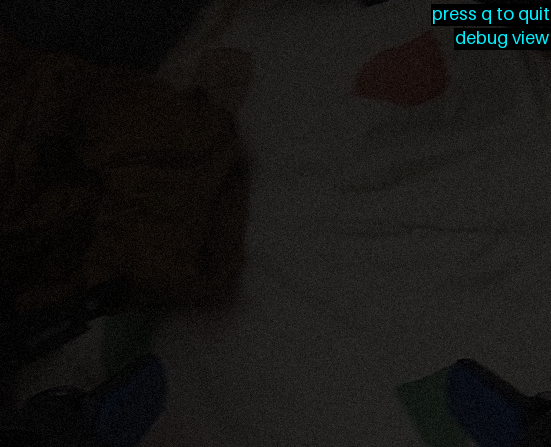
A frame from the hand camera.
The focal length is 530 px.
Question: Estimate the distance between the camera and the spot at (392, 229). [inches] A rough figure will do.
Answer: 13

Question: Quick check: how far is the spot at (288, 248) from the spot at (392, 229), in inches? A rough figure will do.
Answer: 3

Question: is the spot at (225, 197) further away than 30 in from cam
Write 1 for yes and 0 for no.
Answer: 0

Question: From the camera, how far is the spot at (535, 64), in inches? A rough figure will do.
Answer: 15

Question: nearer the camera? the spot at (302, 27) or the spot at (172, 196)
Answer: spot at (172, 196)

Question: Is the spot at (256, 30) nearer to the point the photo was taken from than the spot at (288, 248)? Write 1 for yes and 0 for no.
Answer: 0

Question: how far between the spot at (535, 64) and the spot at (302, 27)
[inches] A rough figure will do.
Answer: 8

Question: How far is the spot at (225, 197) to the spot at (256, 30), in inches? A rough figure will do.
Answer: 7

